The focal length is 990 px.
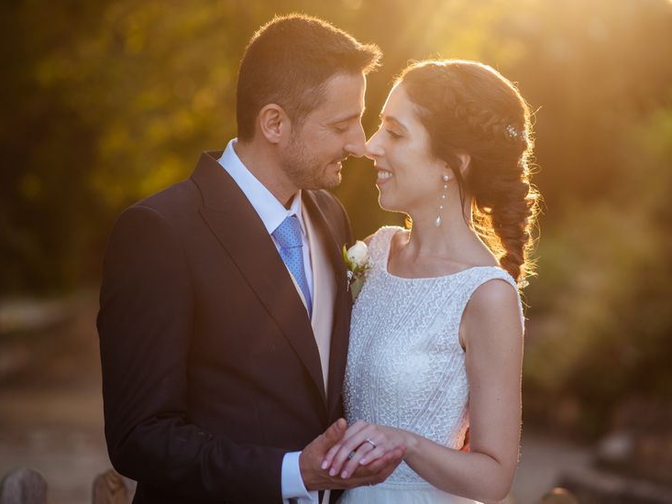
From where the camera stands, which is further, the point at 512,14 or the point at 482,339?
the point at 512,14

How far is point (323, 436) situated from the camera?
2.75 meters

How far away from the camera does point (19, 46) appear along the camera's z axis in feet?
41.2

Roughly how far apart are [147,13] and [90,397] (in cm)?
554

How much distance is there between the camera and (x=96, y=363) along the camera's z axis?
53.8 feet

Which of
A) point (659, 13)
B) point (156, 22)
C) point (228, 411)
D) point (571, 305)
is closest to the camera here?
point (228, 411)

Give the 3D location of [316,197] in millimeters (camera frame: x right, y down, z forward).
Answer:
(-74, -210, 3829)

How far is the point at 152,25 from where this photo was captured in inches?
400

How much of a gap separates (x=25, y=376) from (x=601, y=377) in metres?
8.76

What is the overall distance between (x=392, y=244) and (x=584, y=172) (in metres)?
21.8

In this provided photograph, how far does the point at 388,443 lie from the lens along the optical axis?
9.15 ft

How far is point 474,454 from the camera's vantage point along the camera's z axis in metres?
3.15

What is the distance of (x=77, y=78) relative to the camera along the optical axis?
11.5m

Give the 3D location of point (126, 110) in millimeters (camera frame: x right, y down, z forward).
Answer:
(-2303, -1555, 11003)

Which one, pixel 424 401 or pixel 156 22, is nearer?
pixel 424 401

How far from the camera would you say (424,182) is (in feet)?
11.6

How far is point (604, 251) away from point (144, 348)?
45.1 feet

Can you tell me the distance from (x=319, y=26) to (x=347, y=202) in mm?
3226

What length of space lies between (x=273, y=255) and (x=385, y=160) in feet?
2.09

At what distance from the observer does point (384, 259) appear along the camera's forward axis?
3.87 meters

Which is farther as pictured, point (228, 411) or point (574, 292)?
point (574, 292)

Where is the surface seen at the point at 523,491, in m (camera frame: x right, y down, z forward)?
(1.64, 2.10, 8.69)

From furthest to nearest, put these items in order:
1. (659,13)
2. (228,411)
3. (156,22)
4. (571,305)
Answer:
1. (659,13)
2. (571,305)
3. (156,22)
4. (228,411)
